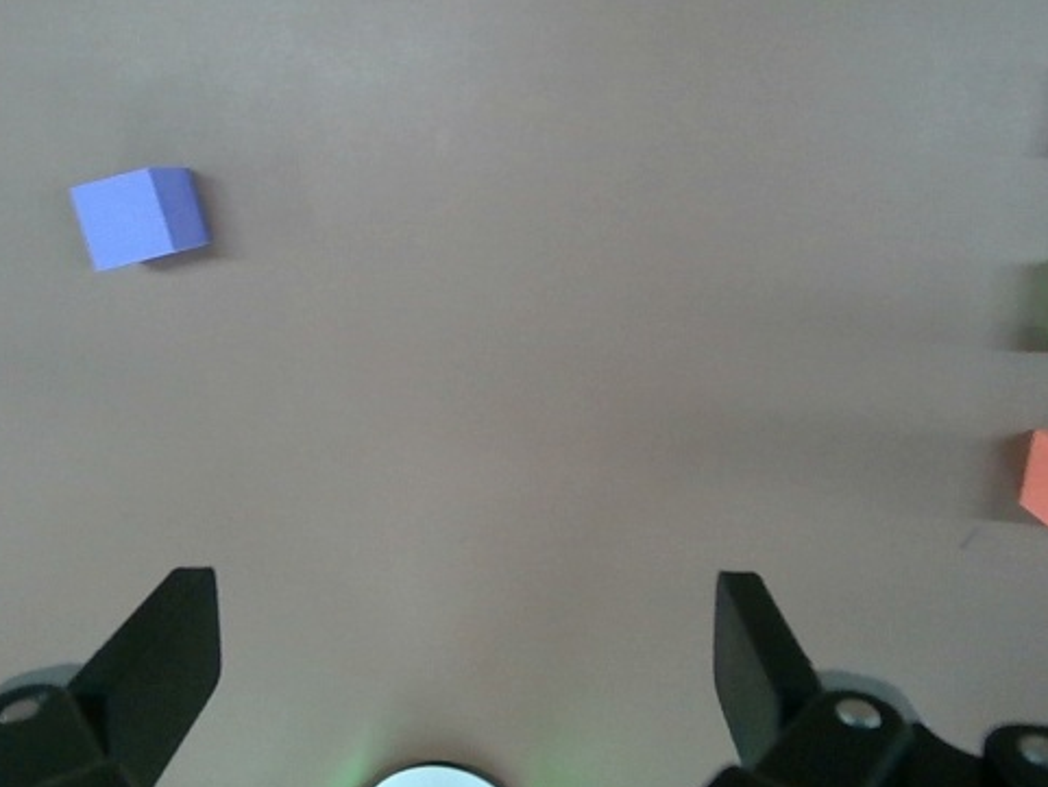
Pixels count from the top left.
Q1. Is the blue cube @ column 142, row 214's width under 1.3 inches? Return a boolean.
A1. false

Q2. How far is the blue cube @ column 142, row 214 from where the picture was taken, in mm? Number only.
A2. 578

